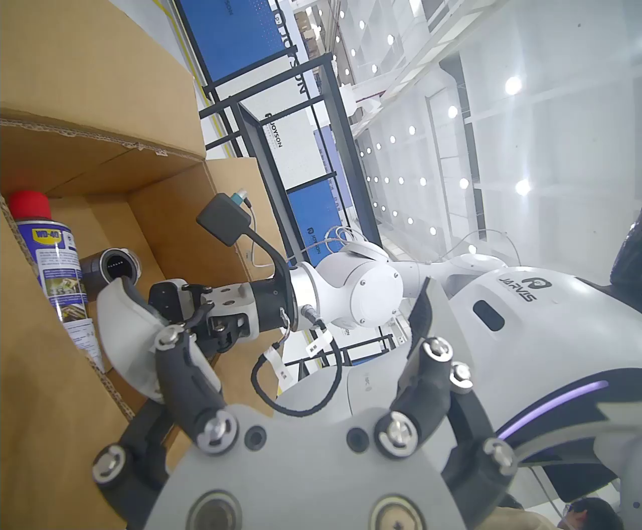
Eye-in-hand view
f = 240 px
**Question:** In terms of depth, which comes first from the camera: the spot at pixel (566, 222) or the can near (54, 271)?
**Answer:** The can near (54, 271)

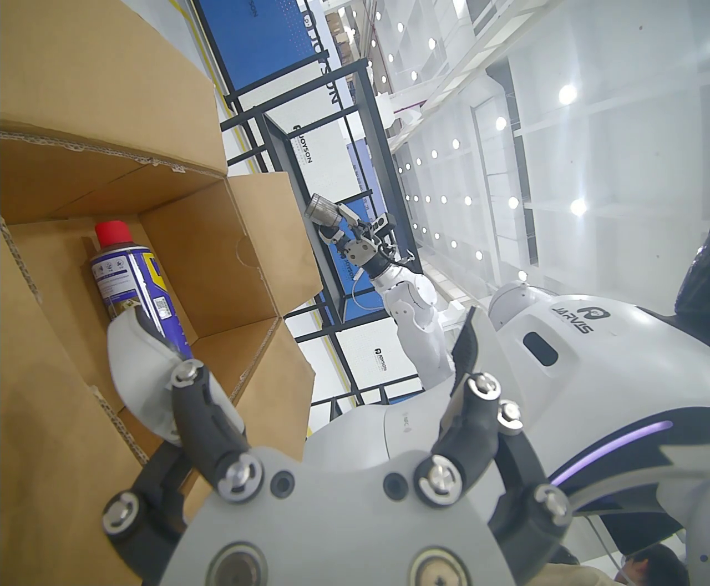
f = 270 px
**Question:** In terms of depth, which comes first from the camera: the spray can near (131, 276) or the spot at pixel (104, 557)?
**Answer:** The spot at pixel (104, 557)

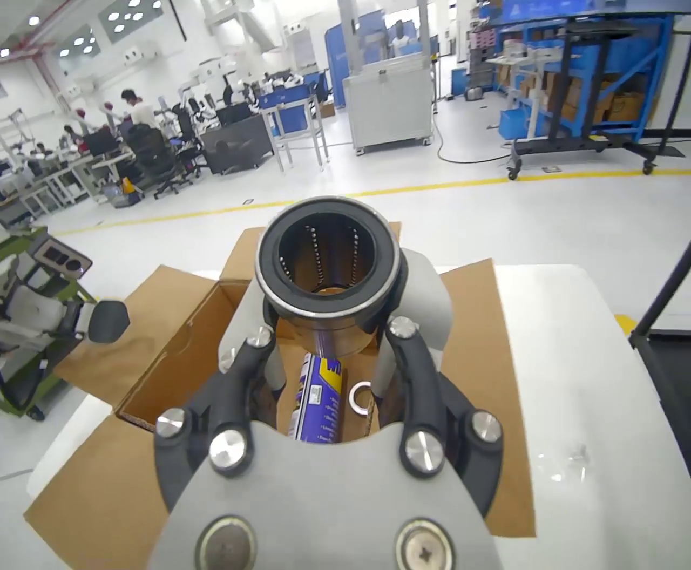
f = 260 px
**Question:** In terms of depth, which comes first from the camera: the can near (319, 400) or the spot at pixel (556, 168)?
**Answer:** The can near (319, 400)

